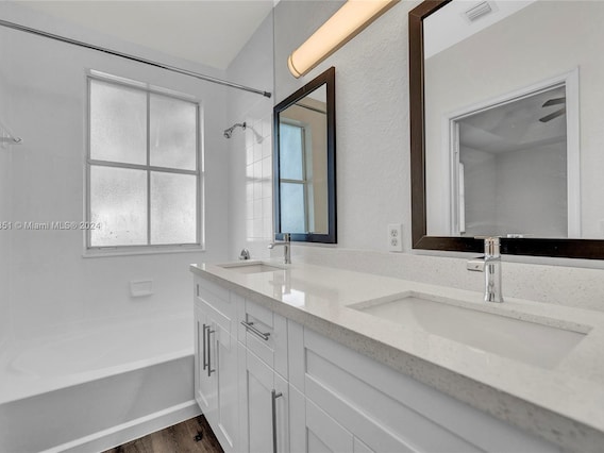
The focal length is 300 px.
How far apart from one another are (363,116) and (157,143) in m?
1.99

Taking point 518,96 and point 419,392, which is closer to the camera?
point 419,392

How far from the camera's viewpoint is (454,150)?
100cm

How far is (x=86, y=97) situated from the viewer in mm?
2246

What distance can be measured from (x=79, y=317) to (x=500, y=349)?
2581mm

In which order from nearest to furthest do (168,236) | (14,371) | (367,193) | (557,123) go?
1. (557,123)
2. (367,193)
3. (14,371)
4. (168,236)

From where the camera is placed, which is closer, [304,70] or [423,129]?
[423,129]

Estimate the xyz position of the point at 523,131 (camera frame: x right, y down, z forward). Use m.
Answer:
(0.62, -0.27, 0.82)

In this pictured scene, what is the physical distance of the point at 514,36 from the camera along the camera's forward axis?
0.84 metres

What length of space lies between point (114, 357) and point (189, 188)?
4.77 ft

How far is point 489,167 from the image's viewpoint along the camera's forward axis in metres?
0.90

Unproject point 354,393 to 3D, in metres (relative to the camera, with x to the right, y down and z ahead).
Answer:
(0.10, 0.33, 0.58)

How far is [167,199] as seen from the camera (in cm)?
263

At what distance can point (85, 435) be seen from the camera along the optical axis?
55.4 inches

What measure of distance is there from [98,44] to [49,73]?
0.43 m

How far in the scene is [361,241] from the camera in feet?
4.42

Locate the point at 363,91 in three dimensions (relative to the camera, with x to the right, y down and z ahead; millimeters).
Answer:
(273, -602, 1322)

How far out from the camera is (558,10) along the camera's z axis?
0.75 meters

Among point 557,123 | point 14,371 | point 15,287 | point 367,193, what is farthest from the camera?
point 15,287

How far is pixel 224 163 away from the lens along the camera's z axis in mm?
2818

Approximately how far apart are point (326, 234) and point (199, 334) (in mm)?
847

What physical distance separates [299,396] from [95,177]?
237cm

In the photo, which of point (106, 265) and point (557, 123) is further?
point (106, 265)
